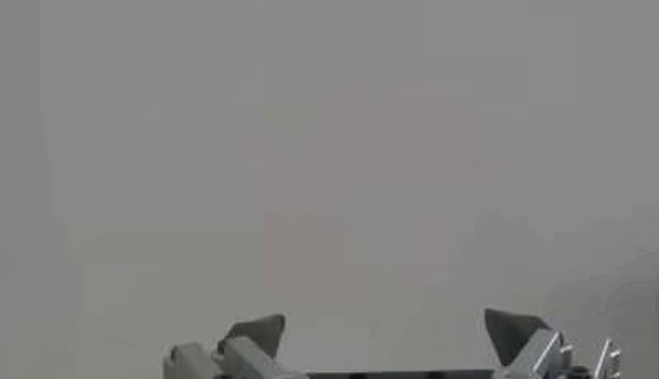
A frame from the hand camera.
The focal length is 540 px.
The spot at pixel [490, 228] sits 0.618 m from the camera.
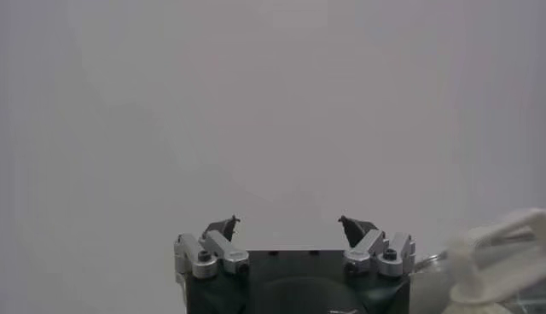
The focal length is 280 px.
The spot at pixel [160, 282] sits 0.461 m from the camera.
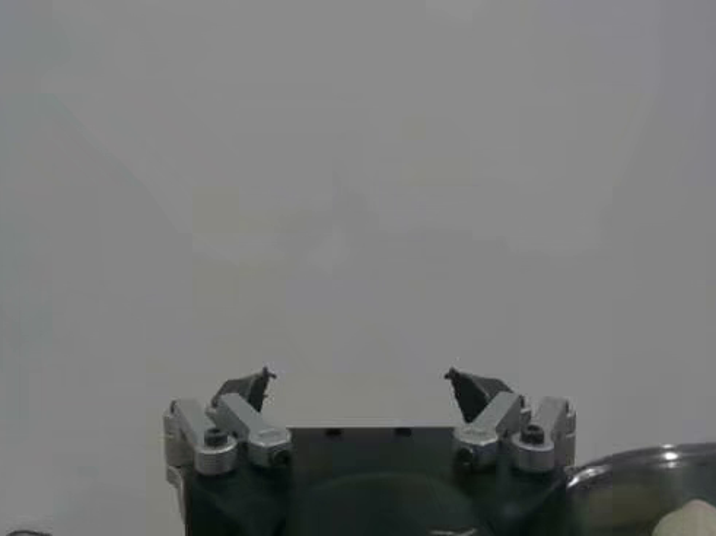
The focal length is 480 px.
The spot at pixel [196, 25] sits 0.550 m from the camera.
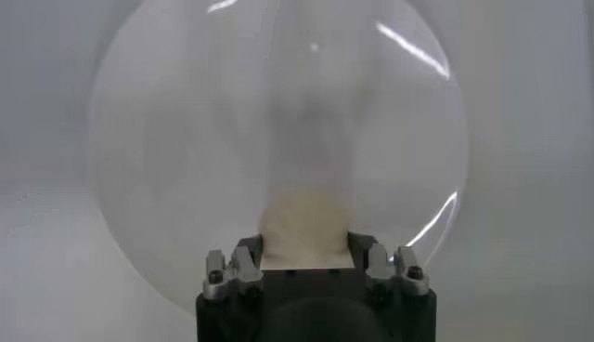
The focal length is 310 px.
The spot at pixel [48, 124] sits 0.254 m from the camera.
